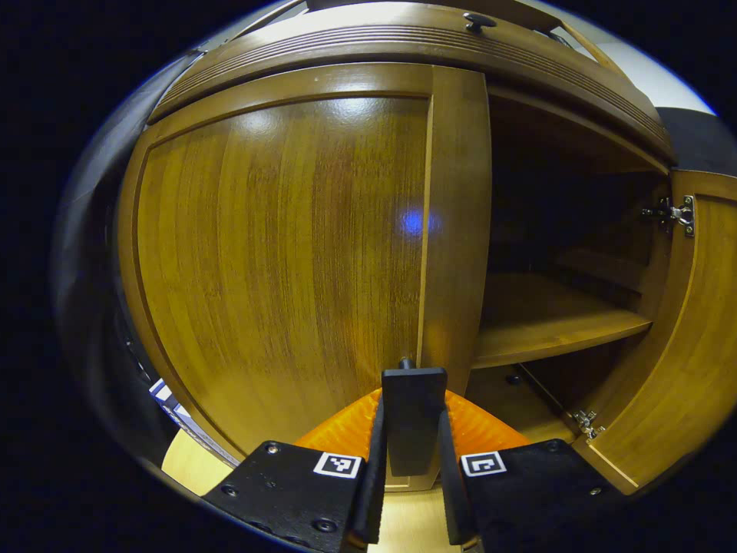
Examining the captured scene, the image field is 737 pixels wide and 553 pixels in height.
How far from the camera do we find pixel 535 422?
27.8 cm

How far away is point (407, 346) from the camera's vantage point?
13.9 cm

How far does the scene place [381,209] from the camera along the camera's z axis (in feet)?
0.387

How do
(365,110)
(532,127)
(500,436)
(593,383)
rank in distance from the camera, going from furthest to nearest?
1. (593,383)
2. (532,127)
3. (365,110)
4. (500,436)

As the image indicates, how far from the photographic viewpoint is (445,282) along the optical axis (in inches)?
4.77

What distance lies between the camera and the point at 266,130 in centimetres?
10.5

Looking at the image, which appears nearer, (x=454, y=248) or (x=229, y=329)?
(x=454, y=248)

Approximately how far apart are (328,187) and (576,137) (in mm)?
214

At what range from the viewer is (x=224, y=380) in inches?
6.13

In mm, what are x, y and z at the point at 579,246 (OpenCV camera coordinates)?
(317, -54, 270)

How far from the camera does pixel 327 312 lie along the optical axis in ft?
0.439

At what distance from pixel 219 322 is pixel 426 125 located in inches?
7.10

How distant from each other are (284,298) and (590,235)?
0.389m

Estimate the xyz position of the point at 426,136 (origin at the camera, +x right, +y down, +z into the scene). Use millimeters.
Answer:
(26, -83, 105)

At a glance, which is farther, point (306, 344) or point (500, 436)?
point (306, 344)

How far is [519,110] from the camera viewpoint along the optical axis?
4.28 inches

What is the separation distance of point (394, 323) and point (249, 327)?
9.0 centimetres

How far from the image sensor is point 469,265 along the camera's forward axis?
0.390 ft

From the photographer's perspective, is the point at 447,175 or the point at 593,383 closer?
the point at 447,175

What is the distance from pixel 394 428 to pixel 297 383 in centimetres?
7.5

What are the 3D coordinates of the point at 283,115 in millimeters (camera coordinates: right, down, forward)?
(-52, -98, 102)

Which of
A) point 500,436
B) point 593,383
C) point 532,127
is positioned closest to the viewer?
point 500,436

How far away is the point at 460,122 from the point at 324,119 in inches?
2.79
